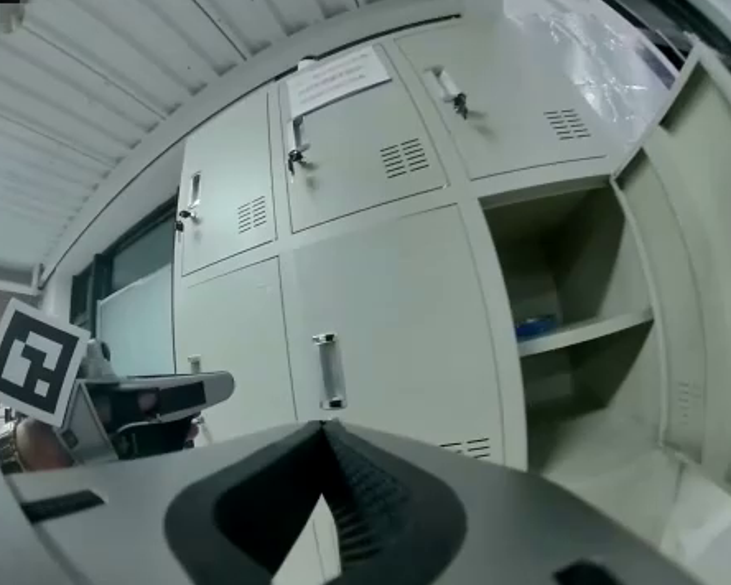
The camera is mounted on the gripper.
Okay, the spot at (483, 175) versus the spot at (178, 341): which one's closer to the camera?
The spot at (483, 175)

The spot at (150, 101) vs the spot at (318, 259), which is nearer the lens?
The spot at (318, 259)

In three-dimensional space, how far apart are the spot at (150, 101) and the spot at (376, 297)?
Around 205.1 centimetres

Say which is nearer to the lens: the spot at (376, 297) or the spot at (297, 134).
The spot at (376, 297)

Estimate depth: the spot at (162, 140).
Around 125.0 centimetres

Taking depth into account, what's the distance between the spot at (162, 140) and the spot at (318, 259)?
Around 189.6 centimetres

